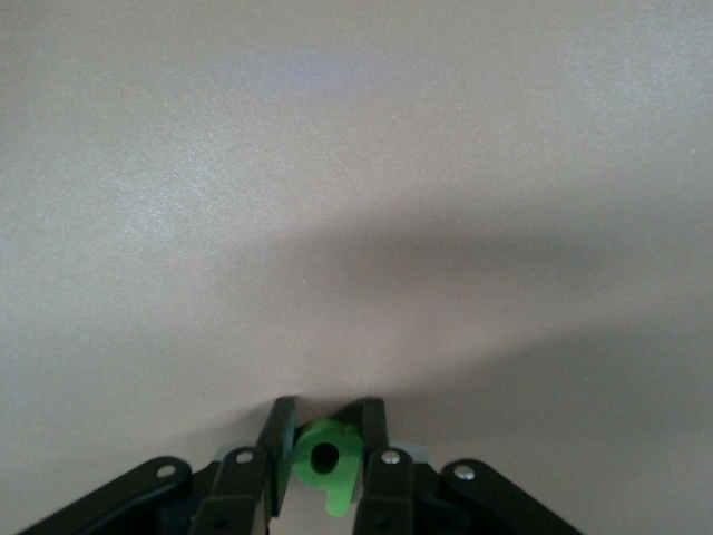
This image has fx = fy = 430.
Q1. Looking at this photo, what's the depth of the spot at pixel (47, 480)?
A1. 16.3 centimetres.

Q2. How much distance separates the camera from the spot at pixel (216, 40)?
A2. 14.5 centimetres.

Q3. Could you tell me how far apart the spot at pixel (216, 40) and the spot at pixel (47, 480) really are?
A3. 17.4 centimetres.

